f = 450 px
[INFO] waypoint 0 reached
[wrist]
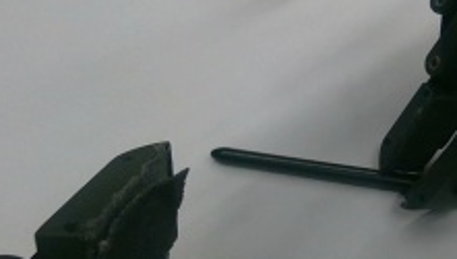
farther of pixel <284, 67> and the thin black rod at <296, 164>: pixel <284, 67>
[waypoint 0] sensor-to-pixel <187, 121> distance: 9.0 inches
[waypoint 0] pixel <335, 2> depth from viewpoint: 10.5 inches
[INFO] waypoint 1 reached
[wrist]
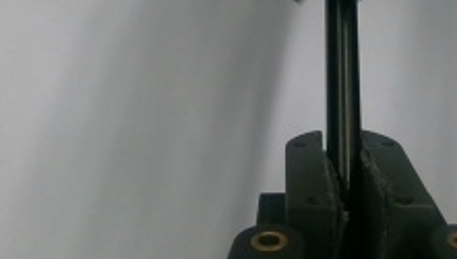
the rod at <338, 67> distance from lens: 3.5 inches
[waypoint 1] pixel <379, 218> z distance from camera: 3.0 inches
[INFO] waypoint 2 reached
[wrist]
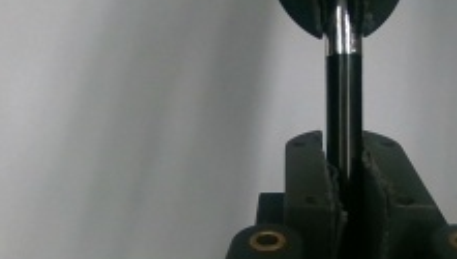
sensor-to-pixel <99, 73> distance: 9.2 inches
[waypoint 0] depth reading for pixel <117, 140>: 9.1 inches
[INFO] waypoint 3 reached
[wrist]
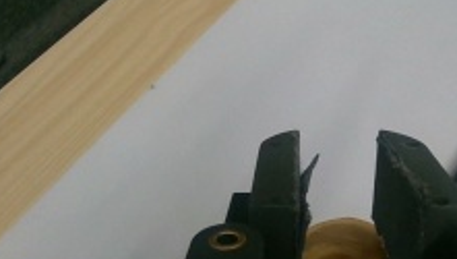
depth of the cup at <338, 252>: 6.1 inches
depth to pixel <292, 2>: 12.3 inches
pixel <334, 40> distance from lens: 11.4 inches
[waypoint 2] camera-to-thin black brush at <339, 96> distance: 3.4 inches
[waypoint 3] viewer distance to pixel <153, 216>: 9.5 inches
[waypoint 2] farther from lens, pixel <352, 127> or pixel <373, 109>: pixel <373, 109>
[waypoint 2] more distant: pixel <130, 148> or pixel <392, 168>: pixel <130, 148>
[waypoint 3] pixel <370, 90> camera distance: 10.4 inches
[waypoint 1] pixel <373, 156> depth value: 3.6 inches
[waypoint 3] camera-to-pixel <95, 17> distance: 14.1 inches
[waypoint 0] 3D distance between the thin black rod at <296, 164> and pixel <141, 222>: 4.8 inches
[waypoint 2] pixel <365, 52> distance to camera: 8.1 inches
